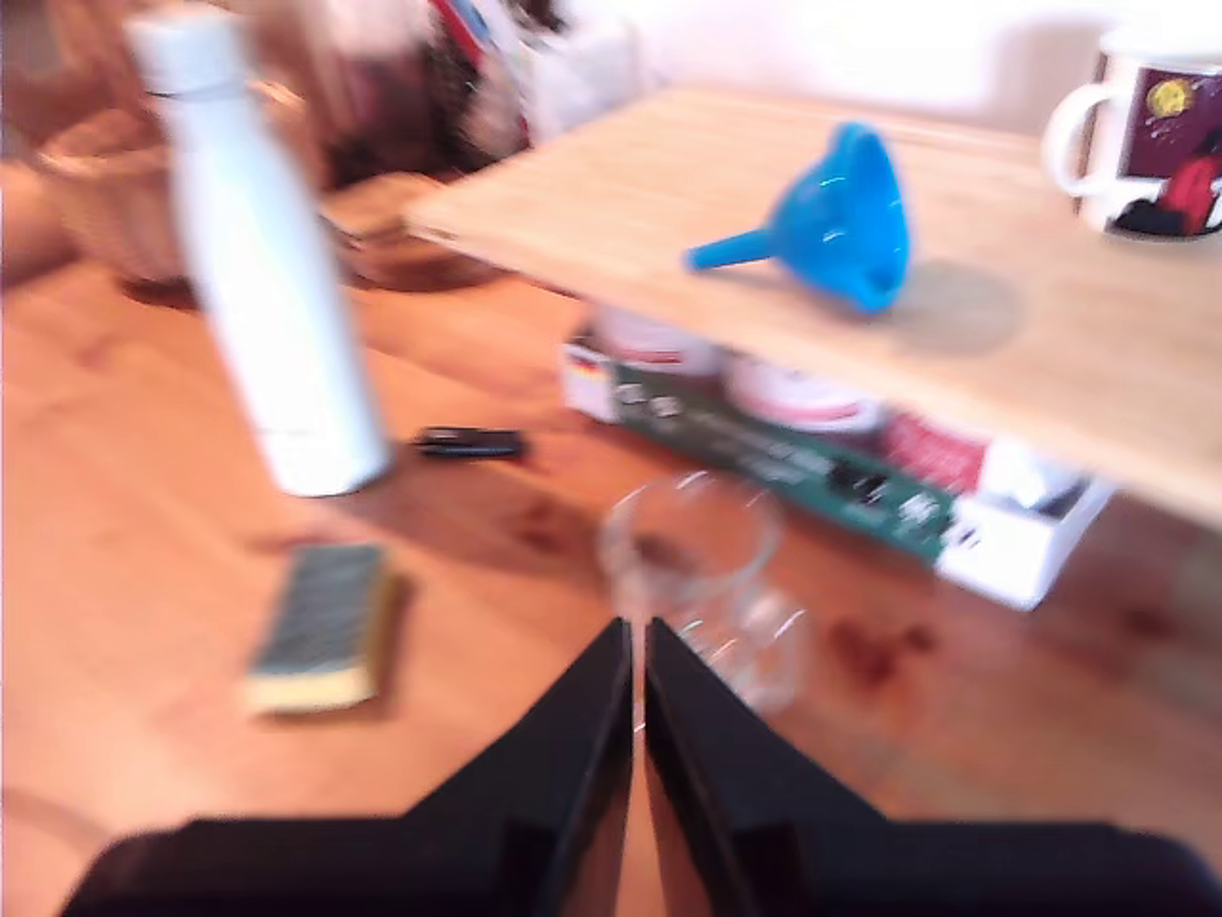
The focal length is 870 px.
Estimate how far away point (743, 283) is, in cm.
42.6
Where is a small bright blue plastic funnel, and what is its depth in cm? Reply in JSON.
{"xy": [837, 228], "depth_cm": 36.5}
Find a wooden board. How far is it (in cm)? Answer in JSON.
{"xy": [1051, 333], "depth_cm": 37.0}
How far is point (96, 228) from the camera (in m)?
0.735
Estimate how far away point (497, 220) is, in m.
0.509
